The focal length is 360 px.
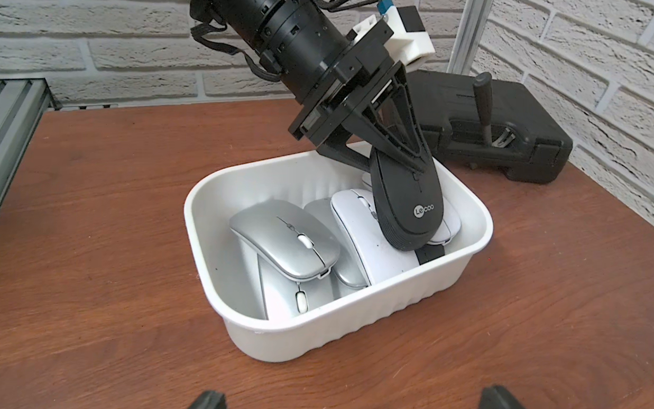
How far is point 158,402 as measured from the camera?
0.791ft

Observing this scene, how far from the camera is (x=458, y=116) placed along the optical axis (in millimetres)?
454

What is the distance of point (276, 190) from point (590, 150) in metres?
0.489

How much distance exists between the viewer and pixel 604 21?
48.1 cm

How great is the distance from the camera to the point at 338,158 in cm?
29.6

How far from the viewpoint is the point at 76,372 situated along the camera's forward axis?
25.4 cm

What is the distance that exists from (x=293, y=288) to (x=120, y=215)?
194 millimetres

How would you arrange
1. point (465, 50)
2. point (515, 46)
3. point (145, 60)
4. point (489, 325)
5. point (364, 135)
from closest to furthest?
point (364, 135) < point (489, 325) < point (145, 60) < point (515, 46) < point (465, 50)

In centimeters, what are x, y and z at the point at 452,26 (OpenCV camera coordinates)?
(26.0, -34.1, 71.5)

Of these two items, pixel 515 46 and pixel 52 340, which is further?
pixel 515 46

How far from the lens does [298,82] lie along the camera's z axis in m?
0.256

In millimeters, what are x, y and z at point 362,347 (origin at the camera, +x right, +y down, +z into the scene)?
(28, 103, 274)

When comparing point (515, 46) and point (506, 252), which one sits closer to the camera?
point (506, 252)

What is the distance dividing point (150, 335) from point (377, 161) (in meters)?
0.211

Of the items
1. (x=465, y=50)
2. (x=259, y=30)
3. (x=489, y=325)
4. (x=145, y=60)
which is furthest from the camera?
(x=465, y=50)

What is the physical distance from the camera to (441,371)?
264 mm

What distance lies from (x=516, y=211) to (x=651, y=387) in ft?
0.648

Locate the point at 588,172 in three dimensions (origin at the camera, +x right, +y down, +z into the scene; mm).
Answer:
(408, -47, 523)

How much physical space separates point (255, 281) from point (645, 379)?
33.2cm

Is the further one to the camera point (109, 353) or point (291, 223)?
point (291, 223)

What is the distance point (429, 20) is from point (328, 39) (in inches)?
21.61

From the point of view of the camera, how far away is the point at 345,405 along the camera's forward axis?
0.244 meters

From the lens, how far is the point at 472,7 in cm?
68.3
